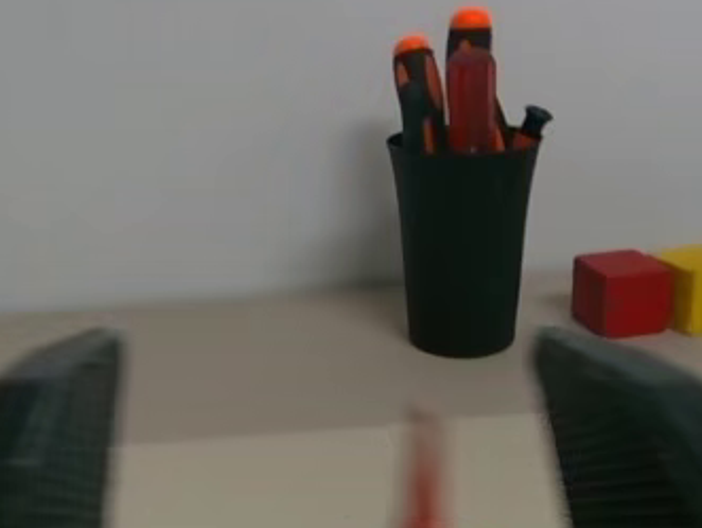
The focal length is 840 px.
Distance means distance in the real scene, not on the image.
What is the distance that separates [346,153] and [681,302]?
8.86 inches

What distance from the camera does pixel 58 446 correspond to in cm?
7.2

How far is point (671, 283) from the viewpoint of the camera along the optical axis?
522 millimetres

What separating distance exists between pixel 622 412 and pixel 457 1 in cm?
50.8

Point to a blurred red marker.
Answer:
[425,512]

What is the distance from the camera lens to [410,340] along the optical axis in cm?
51.5

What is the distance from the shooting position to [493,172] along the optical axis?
1.525ft

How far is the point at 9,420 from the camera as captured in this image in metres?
0.071

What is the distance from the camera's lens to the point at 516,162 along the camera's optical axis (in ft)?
1.532

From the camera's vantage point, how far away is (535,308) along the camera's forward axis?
56.0 cm

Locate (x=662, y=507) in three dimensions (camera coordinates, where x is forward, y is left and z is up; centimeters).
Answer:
(7.4, -2.6, -2.1)

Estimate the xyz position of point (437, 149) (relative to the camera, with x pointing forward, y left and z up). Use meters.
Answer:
(0.472, -0.047, 0.063)

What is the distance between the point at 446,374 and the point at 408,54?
0.190 meters

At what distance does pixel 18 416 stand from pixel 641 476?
0.056 meters

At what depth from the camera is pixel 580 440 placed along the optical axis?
0.308 feet
